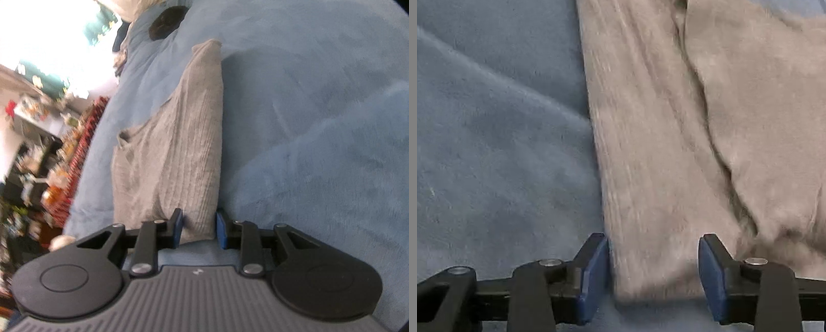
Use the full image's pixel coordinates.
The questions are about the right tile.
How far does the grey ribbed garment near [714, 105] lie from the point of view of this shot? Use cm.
21.1 centimetres
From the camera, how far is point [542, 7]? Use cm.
18.7 centimetres
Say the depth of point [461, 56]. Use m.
0.147 metres
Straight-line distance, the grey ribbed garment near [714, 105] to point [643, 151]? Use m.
0.057 metres
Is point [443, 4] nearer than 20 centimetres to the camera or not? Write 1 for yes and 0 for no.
1
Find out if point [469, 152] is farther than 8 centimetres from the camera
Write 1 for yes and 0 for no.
1
